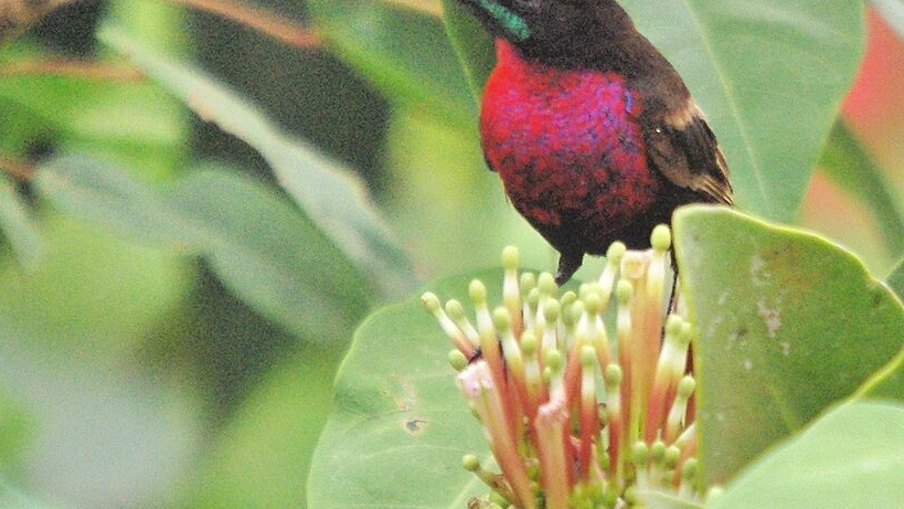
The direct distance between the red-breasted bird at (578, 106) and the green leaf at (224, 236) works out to 9.5 cm.
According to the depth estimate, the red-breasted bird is 50.2 cm from the camera.
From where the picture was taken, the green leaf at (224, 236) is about 53.5 cm away.
